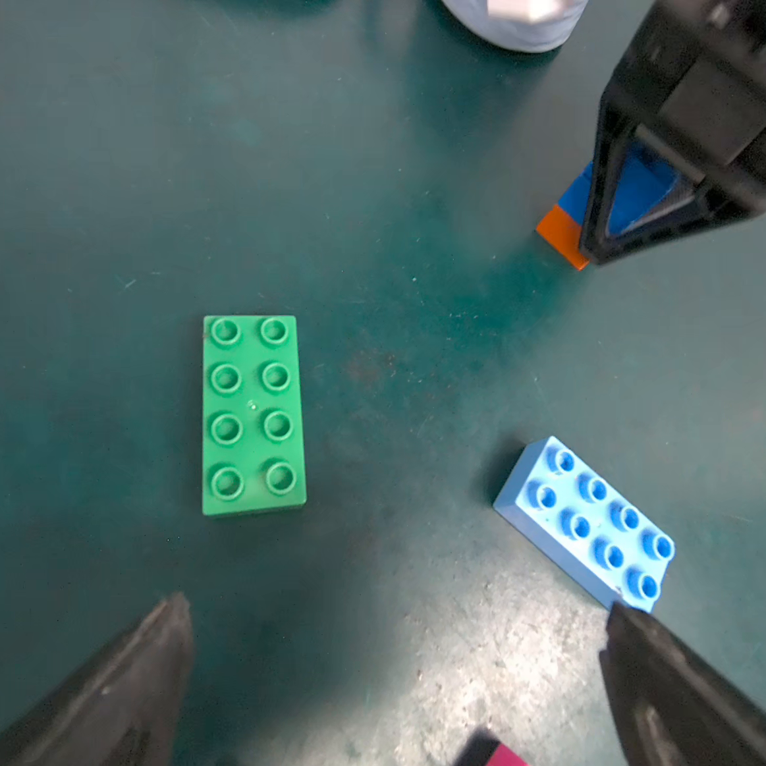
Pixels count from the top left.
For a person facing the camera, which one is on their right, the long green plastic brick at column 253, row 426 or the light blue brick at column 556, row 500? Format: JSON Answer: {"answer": "the long green plastic brick"}
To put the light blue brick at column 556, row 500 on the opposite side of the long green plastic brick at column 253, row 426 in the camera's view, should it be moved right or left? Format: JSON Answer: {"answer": "left"}
